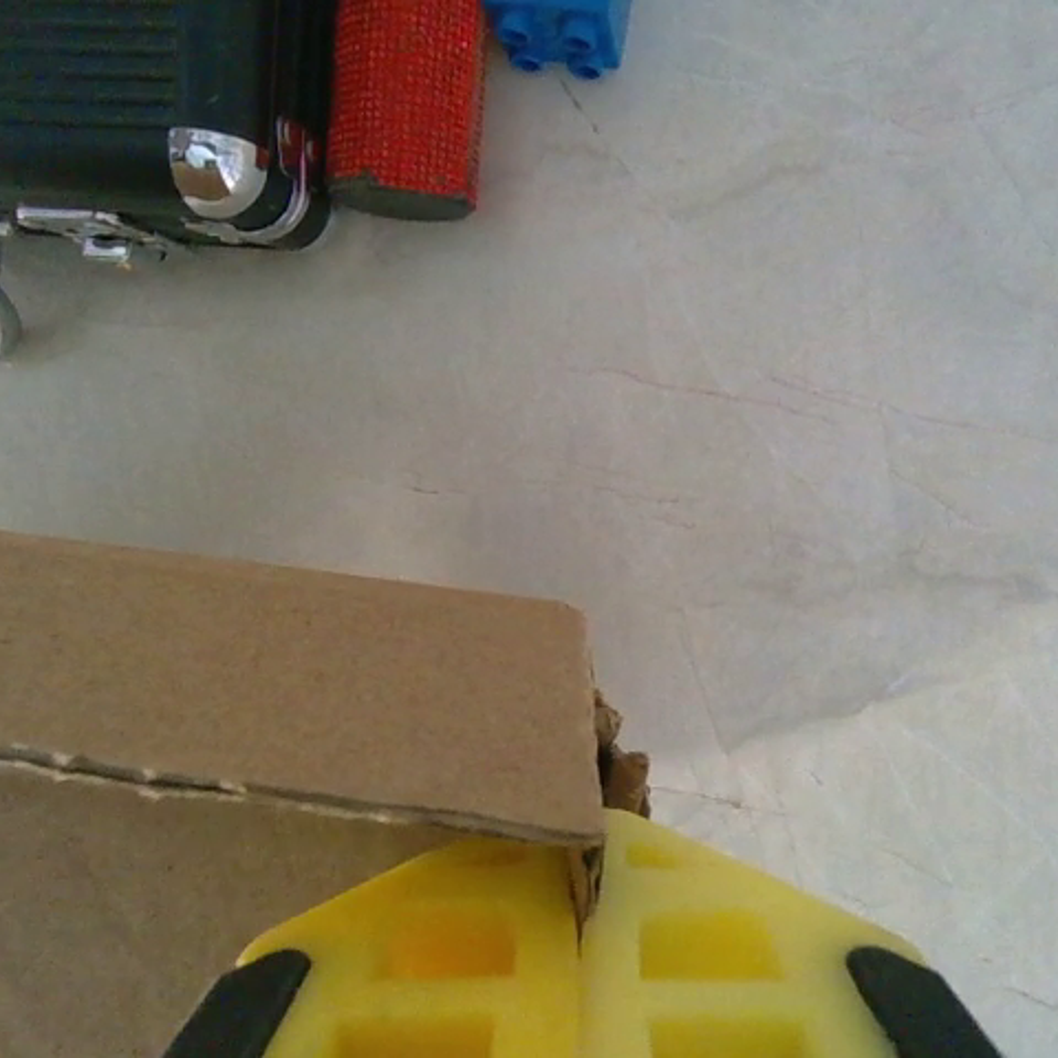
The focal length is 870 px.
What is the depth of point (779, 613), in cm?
23.8
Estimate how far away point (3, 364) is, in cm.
26.8
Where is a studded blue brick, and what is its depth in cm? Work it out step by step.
Location: (580, 34)
Endpoints: (499, 39), (624, 39)
Span in pixels = 624 − 499 = 125 px
Physical span ≈ 3.1 cm
Depth = focal length × physical span / span in pixels = 870 × 3.1 / 125 = 21.6 cm
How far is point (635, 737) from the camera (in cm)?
24.8
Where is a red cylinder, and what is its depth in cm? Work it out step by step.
Location: (408, 67)
Endpoints: (333, 102), (480, 112)
Span in pixels = √((480 − 333)² + (112 − 102)²) = 147 px
Physical span ≈ 3.5 cm
Depth = focal length × physical span / span in pixels = 870 × 3.5 / 147 = 20.7 cm
